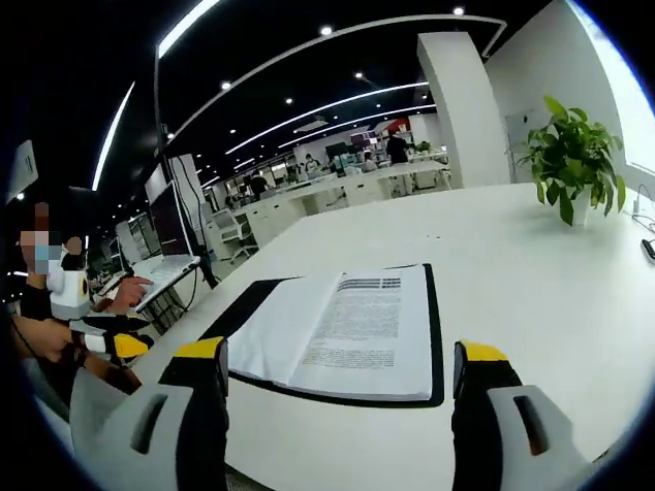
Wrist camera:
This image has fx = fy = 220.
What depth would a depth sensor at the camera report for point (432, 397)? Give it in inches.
Around 7.0 inches.
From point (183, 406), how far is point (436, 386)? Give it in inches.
Around 9.7 inches.
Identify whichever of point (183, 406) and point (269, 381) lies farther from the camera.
Point (269, 381).
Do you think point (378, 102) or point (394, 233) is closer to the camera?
Point (394, 233).
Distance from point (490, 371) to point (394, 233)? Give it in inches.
Around 23.5 inches.
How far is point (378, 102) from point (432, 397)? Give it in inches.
Around 269.4 inches.
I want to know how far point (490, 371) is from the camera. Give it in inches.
Around 3.3 inches.
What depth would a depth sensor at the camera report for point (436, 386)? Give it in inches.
Around 7.4 inches.
